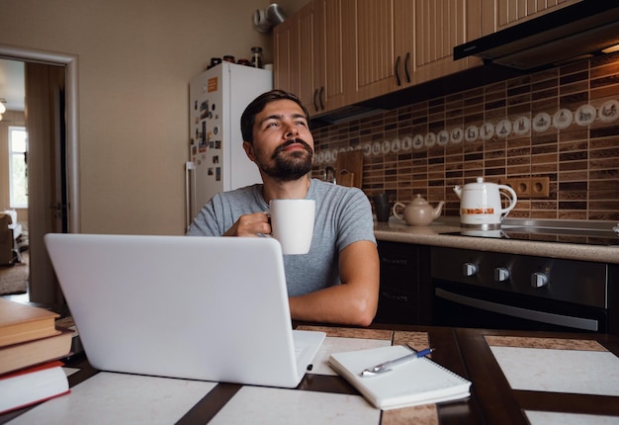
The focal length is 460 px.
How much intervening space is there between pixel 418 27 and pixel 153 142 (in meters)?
2.24

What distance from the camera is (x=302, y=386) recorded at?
1.88ft

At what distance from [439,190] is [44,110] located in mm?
3479

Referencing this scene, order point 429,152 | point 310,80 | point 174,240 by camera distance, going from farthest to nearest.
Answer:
1. point 310,80
2. point 429,152
3. point 174,240

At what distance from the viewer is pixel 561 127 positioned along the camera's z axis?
1956 mm

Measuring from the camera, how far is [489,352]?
2.30 ft

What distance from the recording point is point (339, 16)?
2.80 meters

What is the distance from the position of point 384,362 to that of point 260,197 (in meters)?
0.96

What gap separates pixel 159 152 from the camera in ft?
11.9

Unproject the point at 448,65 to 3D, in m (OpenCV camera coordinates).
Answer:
(0.62, -0.65, 2.06)

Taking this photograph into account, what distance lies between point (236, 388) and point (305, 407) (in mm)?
100

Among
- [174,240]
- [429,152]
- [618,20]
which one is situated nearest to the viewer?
[174,240]

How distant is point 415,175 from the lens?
268 cm

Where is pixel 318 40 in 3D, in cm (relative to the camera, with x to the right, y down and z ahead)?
(6, -113, 301)

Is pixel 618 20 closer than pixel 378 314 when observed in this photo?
Yes

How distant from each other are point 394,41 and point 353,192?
4.20ft

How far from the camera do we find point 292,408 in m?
0.51

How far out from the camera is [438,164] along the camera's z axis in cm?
253

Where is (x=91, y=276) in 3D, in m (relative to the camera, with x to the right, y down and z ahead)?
(-0.28, 0.08, 0.58)

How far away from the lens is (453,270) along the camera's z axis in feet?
5.70

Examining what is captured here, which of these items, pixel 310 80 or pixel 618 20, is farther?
pixel 310 80

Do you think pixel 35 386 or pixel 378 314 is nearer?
pixel 35 386

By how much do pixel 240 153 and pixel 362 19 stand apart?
127 cm
